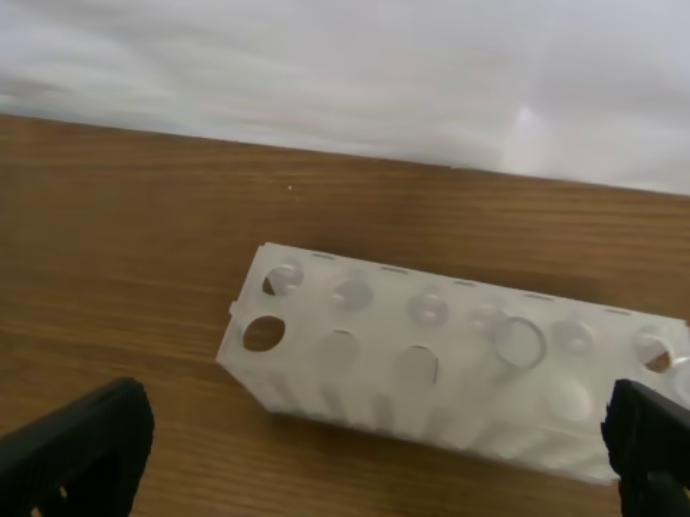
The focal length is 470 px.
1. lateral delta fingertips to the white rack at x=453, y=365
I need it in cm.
Probably 2.4 cm right.
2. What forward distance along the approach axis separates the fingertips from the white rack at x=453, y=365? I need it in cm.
6.1 cm more.
